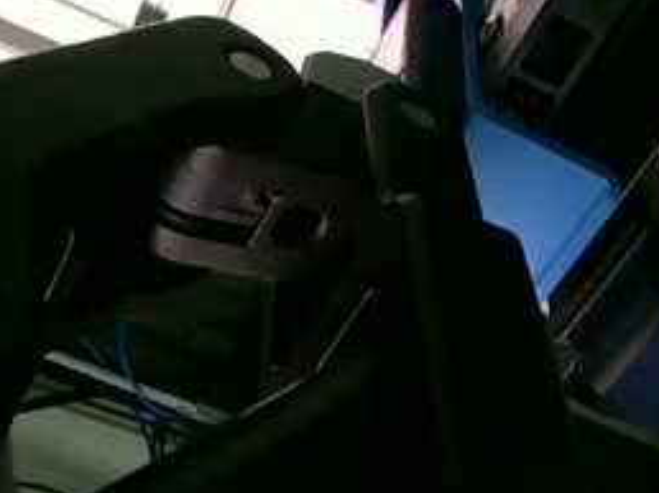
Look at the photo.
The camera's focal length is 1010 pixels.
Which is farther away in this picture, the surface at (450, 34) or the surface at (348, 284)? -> The surface at (450, 34) is farther.
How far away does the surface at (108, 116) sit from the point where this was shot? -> I'd estimate 9.4 centimetres.
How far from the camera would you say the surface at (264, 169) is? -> Depth: 10.4 centimetres.
